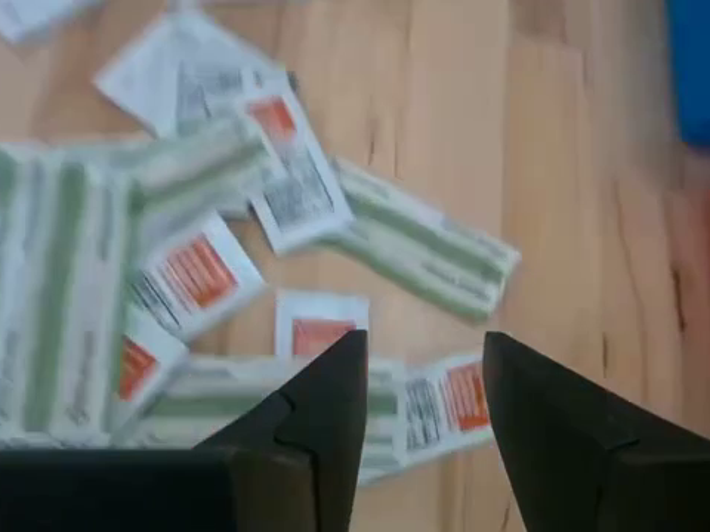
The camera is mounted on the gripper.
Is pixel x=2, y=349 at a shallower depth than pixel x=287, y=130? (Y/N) Y
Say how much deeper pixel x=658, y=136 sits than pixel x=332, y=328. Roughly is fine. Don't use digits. four centimetres
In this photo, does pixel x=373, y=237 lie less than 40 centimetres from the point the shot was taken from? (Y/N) Y
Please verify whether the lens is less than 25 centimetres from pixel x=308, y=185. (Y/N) Y
